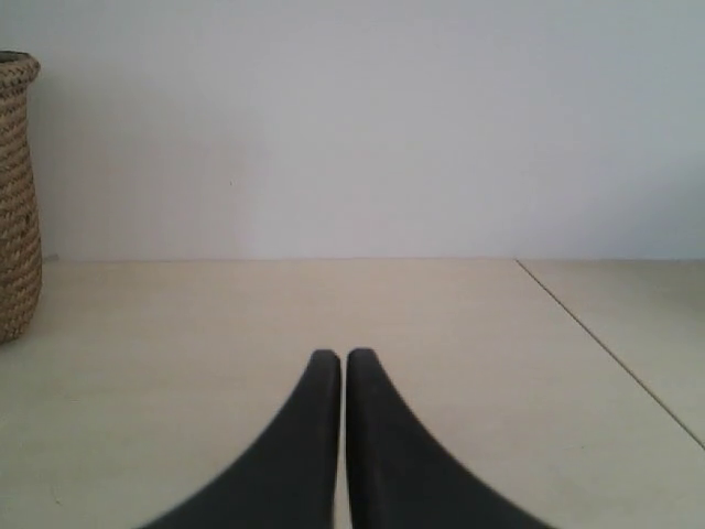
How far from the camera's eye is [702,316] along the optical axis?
0.631m

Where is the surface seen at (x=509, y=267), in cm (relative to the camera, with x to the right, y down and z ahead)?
(20.9, 3.2, 71.8)

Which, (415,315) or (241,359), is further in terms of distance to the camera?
(415,315)

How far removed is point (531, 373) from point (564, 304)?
157mm

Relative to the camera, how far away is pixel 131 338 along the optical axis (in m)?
0.515

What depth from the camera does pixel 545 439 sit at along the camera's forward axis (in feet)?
1.415

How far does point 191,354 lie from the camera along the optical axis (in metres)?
0.500

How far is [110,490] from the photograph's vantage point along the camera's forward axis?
14.20 inches

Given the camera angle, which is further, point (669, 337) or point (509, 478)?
point (669, 337)

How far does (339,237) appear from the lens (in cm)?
68.5

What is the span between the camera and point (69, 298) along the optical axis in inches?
22.63

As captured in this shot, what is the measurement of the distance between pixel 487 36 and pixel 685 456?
1.456 ft

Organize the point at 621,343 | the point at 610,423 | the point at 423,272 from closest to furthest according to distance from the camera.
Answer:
the point at 610,423 < the point at 621,343 < the point at 423,272

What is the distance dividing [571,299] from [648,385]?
15.9cm

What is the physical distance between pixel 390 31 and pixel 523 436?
420 millimetres

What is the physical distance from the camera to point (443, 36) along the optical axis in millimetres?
595

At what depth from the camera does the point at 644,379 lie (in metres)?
0.511

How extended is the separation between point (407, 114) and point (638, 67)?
277 mm

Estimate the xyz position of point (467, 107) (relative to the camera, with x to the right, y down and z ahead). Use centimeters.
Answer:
(13.6, -15.7, 63.3)

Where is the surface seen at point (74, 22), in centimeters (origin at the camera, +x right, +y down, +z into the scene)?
(-27.2, -21.6, 53.9)

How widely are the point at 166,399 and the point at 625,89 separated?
1.978 ft

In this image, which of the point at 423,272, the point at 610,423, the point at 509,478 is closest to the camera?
the point at 509,478

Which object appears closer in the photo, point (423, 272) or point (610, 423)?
point (610, 423)
